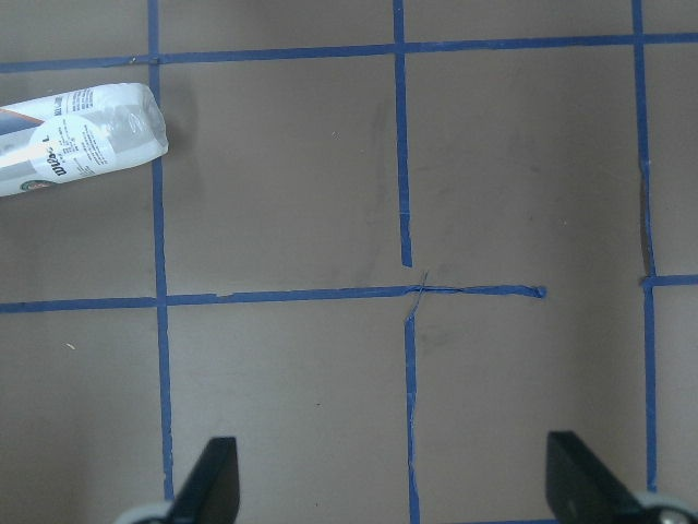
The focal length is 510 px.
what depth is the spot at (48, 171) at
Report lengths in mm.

It's roughly 437 mm from the lens.

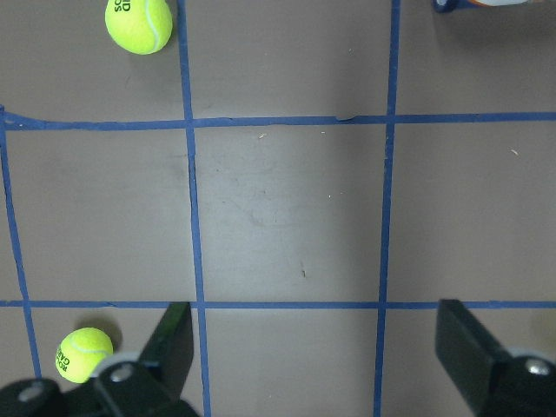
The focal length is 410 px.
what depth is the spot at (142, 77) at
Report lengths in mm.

It's roughly 475 mm from the lens.

